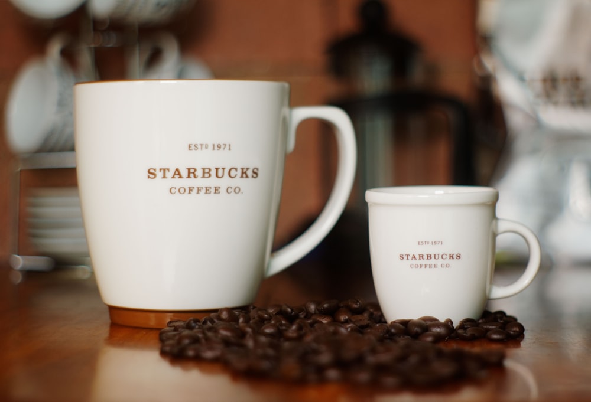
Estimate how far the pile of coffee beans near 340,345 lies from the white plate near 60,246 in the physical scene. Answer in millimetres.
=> 344 mm
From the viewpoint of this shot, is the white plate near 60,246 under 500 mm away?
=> no
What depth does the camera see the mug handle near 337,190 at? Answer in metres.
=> 0.543 m
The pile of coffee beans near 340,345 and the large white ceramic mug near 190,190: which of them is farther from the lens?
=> the large white ceramic mug
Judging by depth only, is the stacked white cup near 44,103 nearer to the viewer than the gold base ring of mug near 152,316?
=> no
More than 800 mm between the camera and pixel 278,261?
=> no
